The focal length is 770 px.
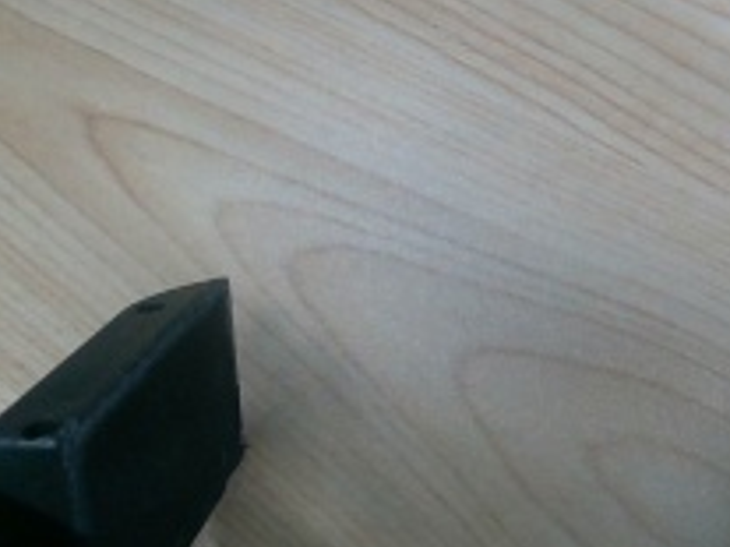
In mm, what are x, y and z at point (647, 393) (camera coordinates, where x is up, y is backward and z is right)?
(-16, -100, 38)

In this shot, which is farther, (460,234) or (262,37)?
(262,37)

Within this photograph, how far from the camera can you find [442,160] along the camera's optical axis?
4.84 inches

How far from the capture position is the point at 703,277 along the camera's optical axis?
0.107 meters

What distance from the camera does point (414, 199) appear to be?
120 mm

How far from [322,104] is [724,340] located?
2.93 inches

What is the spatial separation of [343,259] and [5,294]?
50mm

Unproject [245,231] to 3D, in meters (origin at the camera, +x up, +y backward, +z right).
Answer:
(0.006, -0.120, -0.018)

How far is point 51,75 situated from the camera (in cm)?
14.1

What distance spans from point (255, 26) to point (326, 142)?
30 mm

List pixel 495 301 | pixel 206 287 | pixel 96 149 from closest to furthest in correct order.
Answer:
1. pixel 206 287
2. pixel 495 301
3. pixel 96 149

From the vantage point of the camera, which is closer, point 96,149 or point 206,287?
point 206,287

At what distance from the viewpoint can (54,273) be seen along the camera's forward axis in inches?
4.75

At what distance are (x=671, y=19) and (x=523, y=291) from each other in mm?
62

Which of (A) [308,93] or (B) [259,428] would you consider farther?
(A) [308,93]

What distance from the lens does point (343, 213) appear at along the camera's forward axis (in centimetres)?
12.0

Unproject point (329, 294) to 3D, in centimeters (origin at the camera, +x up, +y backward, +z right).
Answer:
(-0.3, -11.3, -0.5)

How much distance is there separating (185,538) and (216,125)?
7.4cm

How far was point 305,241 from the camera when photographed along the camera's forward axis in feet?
0.388

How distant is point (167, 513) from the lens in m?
0.074

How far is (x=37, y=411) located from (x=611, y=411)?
6.9cm

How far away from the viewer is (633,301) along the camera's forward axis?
10.7 cm

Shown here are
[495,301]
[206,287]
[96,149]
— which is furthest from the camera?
[96,149]
